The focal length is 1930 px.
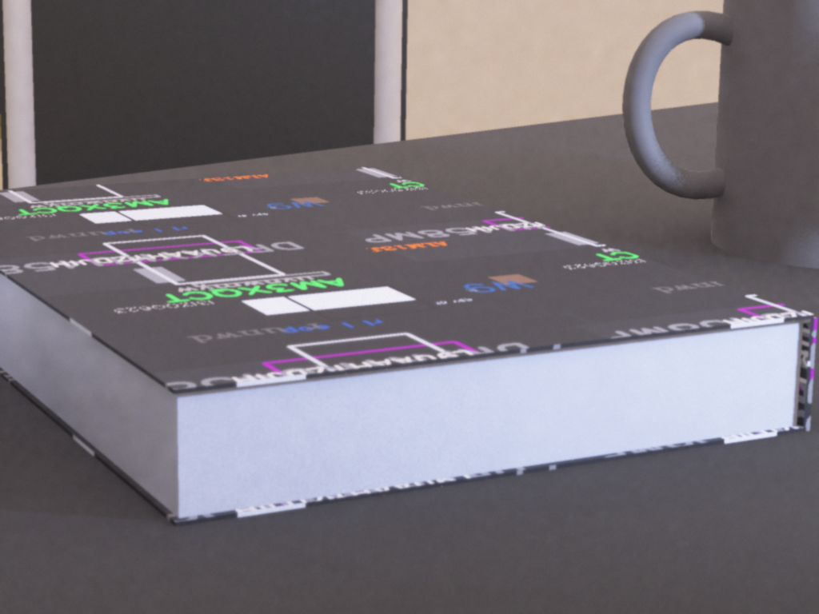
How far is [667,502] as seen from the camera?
0.415m

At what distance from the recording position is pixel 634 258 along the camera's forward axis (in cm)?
52.3

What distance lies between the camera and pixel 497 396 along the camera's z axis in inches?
16.82

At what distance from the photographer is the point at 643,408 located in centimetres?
44.7

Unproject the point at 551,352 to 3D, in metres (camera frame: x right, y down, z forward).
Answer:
(0.032, 0.010, 0.432)

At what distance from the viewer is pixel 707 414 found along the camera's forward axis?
45.6 cm

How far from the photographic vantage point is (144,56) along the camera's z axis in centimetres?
198.8

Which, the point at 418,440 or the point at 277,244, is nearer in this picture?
the point at 418,440

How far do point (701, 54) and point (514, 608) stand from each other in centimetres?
316.6

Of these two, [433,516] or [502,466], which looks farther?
[502,466]

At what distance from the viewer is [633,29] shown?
3.413m

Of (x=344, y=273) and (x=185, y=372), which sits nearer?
(x=185, y=372)

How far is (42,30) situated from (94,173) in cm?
15.5

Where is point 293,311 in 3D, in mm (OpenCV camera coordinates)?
(-27, 1, 456)

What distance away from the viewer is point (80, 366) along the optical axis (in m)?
0.448

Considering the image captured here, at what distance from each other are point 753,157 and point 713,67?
9.326 feet

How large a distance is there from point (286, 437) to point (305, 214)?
18.2 centimetres
